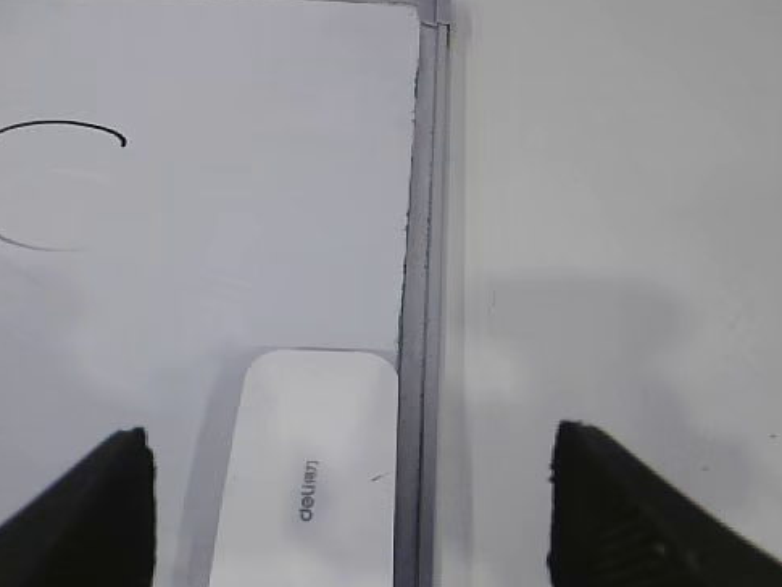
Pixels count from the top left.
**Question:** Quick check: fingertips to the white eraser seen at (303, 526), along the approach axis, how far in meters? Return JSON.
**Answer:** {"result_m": 0.118}

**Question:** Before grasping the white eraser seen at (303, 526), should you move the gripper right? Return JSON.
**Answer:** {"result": false}

